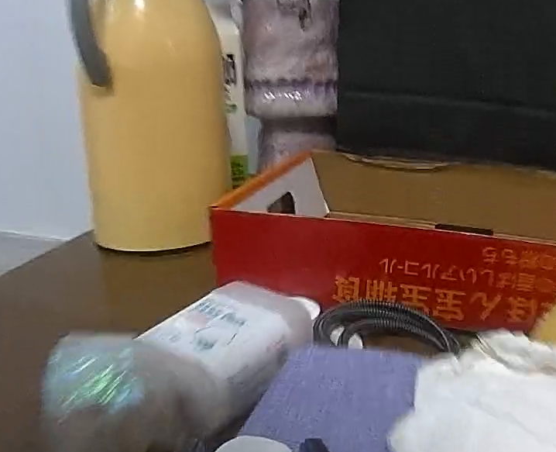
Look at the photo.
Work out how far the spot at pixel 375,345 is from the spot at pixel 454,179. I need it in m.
The estimated distance from the spot at pixel 454,179 to the spot at pixel 375,345 is 0.253 meters.

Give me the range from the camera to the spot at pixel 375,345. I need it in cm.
In camera coordinates, the spot at pixel 375,345 has a depth of 35.4 centimeters.

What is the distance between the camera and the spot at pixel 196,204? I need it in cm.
The spot at pixel 196,204 lies at roughly 51.9 centimeters from the camera.

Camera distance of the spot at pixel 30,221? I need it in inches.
From where the picture was taken, the spot at pixel 30,221 is about 42.5 inches away.

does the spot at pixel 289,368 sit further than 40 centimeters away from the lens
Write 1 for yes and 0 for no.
0

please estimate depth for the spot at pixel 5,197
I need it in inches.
The z-distance from the camera to the spot at pixel 5,197 is 43.0 inches.

